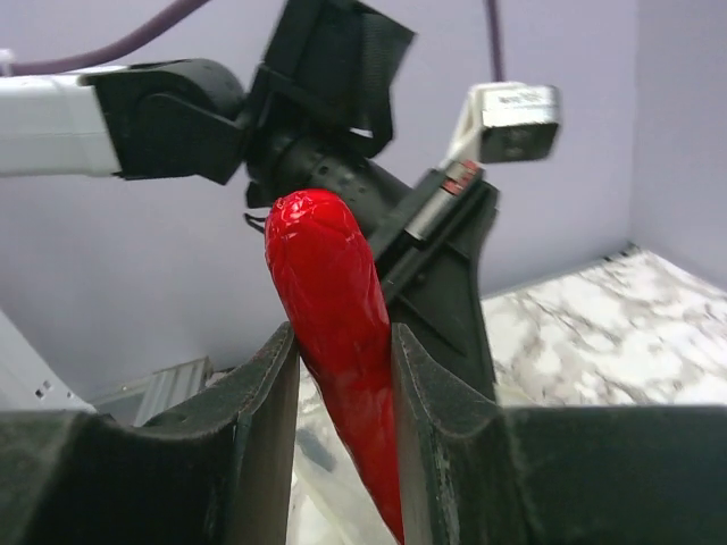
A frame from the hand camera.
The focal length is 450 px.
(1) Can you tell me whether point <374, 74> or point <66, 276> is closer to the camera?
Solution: point <374, 74>
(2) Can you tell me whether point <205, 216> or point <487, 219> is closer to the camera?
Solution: point <487, 219>
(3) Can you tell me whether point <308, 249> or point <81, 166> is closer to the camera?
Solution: point <308, 249>
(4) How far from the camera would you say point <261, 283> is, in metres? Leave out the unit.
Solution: 0.690
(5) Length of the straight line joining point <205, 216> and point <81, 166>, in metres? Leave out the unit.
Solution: 0.379
